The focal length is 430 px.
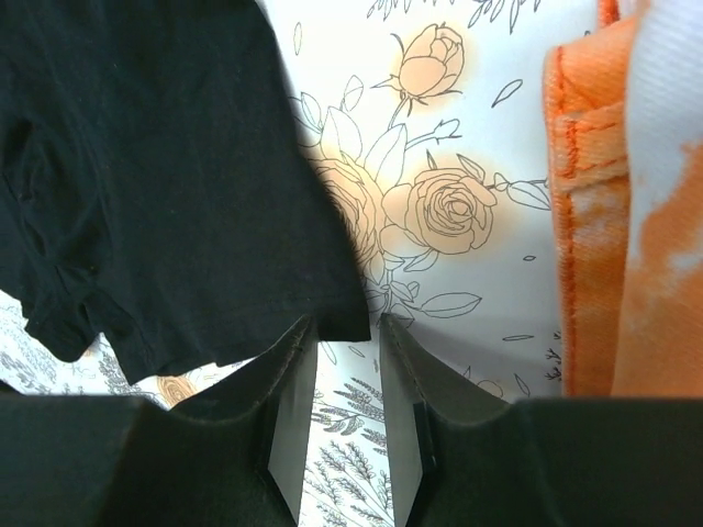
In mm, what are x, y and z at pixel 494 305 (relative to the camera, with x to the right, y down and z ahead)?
(43, 11, 129)

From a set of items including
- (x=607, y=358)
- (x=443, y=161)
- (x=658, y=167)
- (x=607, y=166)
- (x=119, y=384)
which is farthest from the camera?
(x=119, y=384)

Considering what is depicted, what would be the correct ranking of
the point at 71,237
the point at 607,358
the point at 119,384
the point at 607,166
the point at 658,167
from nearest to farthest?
the point at 658,167, the point at 607,166, the point at 607,358, the point at 71,237, the point at 119,384

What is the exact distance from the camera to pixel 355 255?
5.85 inches

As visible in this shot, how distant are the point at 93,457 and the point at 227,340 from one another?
0.557 ft

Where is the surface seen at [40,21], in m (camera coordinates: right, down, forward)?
(-0.129, -0.102, 0.176)

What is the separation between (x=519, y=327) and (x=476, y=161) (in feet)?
0.17

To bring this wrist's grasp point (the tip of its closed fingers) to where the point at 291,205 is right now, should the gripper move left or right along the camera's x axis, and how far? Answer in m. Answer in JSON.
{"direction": "left", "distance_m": 0.019}

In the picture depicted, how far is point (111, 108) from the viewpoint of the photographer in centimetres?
17.2

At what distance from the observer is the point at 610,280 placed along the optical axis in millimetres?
91

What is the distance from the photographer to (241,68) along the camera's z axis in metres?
0.14

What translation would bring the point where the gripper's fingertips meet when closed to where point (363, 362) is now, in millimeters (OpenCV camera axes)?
(6, 17, 17)

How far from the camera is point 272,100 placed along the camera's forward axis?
0.451 ft

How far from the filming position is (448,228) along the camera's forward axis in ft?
0.42

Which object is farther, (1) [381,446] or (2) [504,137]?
(1) [381,446]

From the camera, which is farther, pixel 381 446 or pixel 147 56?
pixel 381 446

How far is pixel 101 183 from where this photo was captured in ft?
0.64

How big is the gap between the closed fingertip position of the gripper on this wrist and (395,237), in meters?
0.04

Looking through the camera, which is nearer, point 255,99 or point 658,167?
point 658,167

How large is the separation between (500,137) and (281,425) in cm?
8.6

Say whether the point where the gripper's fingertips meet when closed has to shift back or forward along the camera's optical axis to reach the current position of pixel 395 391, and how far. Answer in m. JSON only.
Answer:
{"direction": "back", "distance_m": 0.052}

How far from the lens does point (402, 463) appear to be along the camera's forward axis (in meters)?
0.08

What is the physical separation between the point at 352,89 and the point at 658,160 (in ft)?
0.30

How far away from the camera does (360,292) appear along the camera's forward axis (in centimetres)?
14.9

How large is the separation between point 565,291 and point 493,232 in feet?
0.09

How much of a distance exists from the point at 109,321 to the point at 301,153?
0.17 m

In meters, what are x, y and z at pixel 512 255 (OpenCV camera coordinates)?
(0.045, -0.004, 0.120)
